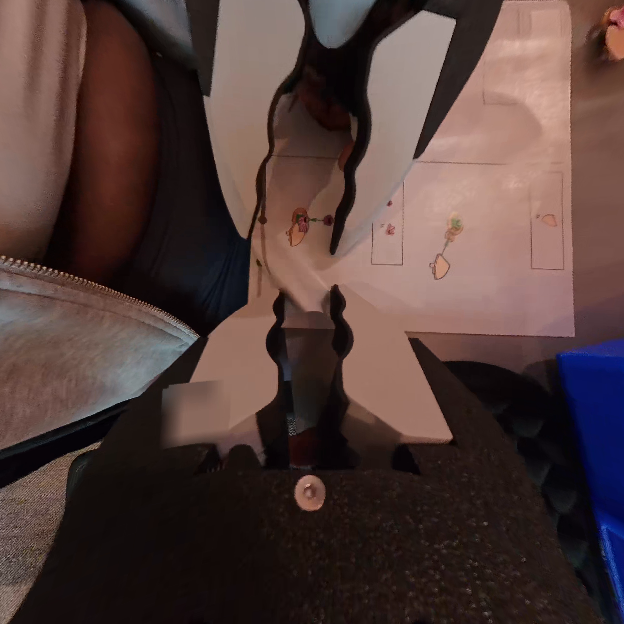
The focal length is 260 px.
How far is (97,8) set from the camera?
0.529 feet

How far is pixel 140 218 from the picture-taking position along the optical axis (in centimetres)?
17.5

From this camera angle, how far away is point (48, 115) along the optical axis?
0.120 metres

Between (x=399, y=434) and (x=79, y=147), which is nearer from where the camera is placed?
(x=399, y=434)

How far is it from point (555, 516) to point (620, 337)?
97 millimetres

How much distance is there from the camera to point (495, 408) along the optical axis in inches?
4.74

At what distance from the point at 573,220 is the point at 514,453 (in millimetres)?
153

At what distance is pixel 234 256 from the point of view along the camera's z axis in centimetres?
24.4

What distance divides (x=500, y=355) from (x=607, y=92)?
0.162 m

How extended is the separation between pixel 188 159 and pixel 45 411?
0.190 metres

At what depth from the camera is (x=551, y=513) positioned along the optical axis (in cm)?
11.5

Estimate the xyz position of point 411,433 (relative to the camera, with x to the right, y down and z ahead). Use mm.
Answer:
(24, 29, 64)

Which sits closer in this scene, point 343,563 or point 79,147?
point 343,563

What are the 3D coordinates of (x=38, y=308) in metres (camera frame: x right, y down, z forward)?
(-0.128, -0.001, 0.122)

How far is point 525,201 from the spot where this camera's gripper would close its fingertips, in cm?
13.1

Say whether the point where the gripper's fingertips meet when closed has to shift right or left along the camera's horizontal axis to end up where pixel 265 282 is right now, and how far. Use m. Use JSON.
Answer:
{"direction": "left", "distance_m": 0.024}

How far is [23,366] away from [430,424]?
19.6 centimetres

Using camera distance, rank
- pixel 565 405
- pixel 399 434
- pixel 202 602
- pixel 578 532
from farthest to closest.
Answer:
1. pixel 565 405
2. pixel 578 532
3. pixel 399 434
4. pixel 202 602

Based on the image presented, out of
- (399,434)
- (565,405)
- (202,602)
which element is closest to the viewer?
(202,602)

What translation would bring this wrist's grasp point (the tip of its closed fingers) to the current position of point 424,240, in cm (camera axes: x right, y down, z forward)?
(6.5, -3.0, 0.3)

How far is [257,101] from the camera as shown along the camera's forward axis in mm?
94

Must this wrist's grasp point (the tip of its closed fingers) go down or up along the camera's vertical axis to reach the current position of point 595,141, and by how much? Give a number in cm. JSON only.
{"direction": "up", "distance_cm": 8.5}

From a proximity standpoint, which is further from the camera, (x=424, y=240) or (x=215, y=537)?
(x=424, y=240)

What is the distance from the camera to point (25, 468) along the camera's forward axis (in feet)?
0.882

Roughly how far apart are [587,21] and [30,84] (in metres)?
0.292

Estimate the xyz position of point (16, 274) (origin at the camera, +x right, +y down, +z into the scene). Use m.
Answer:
(-0.124, -0.016, 0.110)

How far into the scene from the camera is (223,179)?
0.367 ft
